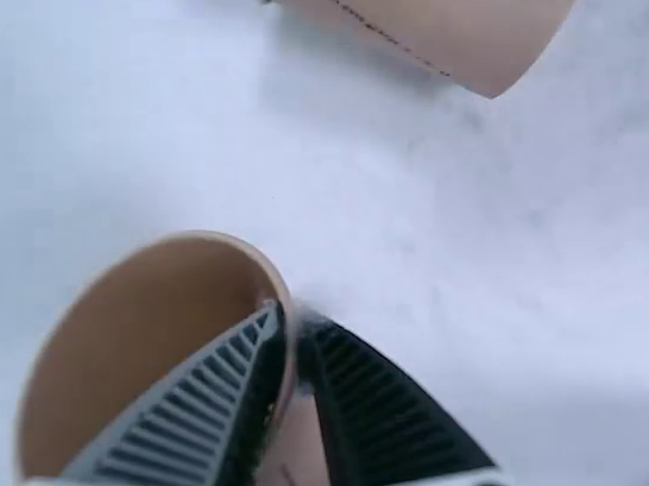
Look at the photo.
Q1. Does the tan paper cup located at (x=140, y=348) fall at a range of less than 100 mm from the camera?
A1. No

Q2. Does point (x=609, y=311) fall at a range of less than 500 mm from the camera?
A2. Yes

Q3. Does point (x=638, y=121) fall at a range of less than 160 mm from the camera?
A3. No

